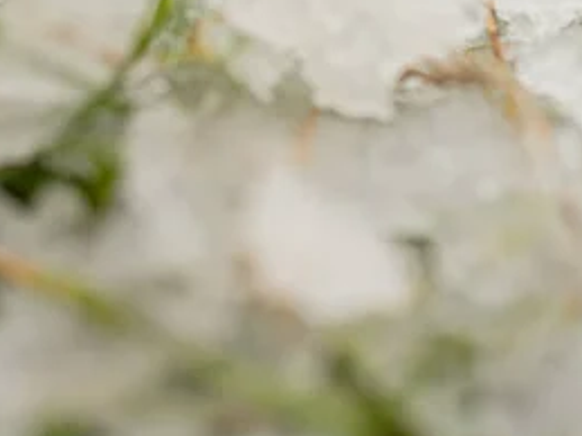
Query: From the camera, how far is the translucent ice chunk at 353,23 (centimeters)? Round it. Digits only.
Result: 13
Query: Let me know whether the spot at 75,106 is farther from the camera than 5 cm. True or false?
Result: True
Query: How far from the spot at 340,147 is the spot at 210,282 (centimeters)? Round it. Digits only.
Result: 2
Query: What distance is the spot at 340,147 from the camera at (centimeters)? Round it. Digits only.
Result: 12
